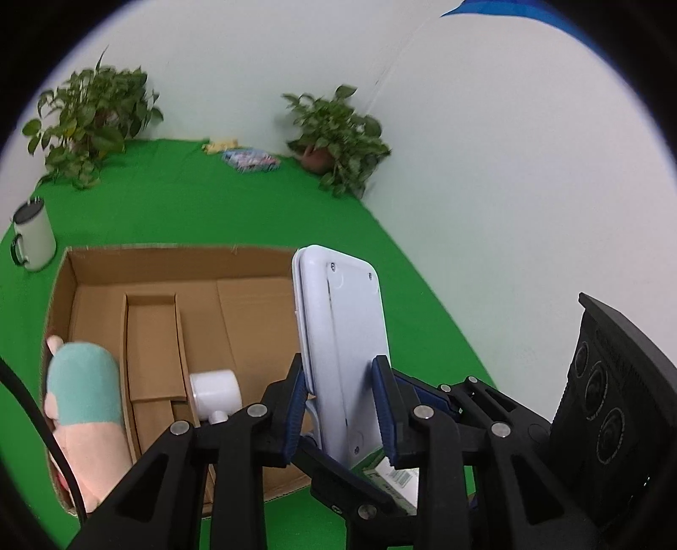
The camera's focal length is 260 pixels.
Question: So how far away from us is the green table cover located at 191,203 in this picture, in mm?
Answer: Around 523 mm

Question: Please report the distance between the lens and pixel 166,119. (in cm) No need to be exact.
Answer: Around 65 cm

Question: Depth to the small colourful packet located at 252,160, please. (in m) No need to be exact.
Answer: Around 0.77 m

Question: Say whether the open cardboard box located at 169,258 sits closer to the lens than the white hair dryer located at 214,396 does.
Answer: No

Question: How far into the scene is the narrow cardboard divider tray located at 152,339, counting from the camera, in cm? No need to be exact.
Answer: Around 25 cm

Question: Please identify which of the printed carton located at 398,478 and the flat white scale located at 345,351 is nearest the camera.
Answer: The flat white scale

